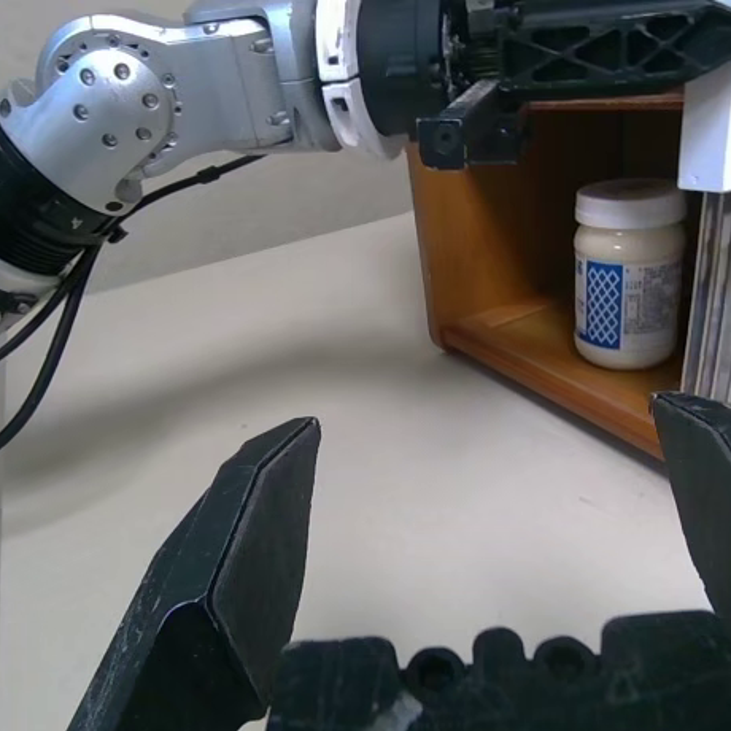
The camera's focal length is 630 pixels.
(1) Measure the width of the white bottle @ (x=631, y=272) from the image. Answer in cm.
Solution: 4.8 cm
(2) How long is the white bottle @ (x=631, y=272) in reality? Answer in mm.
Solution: 92 mm
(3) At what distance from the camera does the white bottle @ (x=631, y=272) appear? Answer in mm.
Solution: 284 mm
